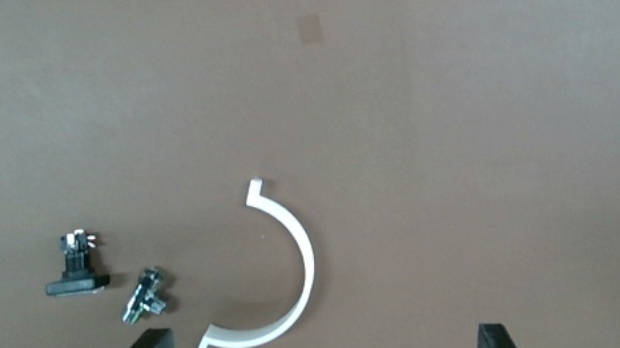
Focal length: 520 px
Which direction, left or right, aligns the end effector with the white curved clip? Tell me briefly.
Looks like left.
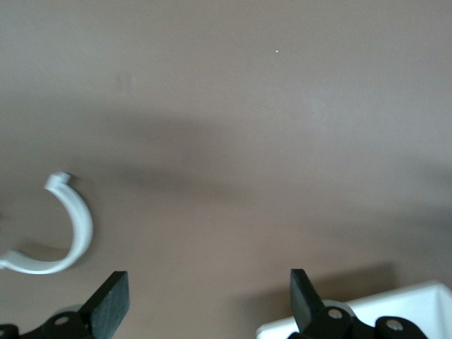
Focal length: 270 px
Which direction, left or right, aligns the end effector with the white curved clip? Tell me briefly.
Looks like left.
